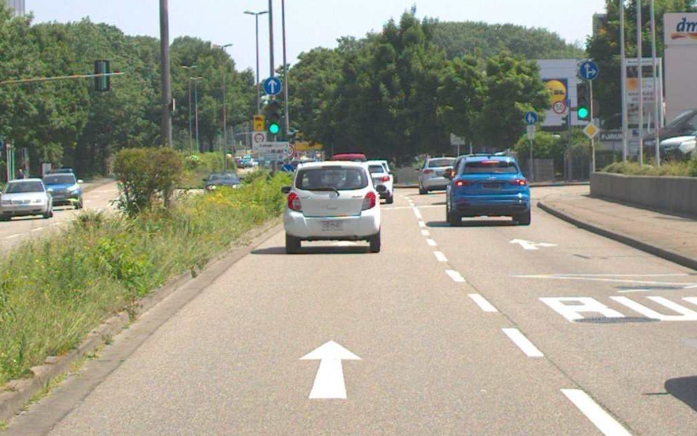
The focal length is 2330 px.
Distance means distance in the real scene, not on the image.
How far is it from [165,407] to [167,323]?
742 cm

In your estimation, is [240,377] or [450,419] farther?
[240,377]

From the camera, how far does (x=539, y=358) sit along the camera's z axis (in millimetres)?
18260

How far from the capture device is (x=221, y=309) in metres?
24.0

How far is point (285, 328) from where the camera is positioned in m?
21.3

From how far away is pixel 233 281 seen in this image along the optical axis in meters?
29.8

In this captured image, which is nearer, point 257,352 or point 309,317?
point 257,352

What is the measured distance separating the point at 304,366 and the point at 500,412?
3.25 meters

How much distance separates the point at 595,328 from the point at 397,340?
7.37 feet

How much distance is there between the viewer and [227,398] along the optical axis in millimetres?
15166

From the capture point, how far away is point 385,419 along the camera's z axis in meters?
14.0

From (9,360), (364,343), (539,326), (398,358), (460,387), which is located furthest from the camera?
(539,326)

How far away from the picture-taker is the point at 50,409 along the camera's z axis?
1443 centimetres

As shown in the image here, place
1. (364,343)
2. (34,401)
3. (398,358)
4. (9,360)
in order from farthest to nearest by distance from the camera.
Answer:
(364,343) → (398,358) → (34,401) → (9,360)

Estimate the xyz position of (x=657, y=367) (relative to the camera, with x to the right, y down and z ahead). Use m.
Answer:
(2.32, 1.12, 17.57)

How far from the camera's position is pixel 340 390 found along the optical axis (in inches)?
617

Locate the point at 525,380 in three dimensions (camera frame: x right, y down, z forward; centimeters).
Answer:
(126, 115, 1663)

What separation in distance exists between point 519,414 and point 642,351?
5056mm

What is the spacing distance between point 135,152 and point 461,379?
19.8 m

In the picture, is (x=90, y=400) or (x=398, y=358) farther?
(x=398, y=358)

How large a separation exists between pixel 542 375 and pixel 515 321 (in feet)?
17.9

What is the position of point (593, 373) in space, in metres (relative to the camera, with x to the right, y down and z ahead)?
(1.79, 1.13, 17.06)

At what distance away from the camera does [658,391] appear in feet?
51.6
